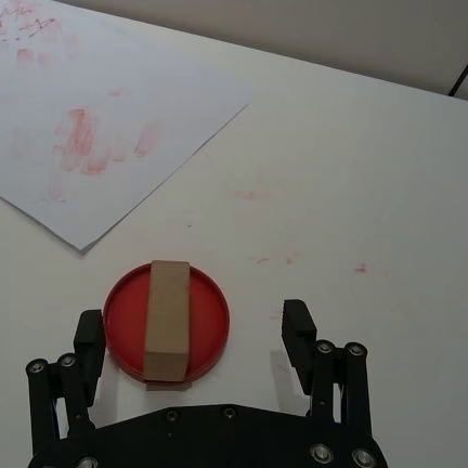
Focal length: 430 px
The stamp measures 1.8 cm across.
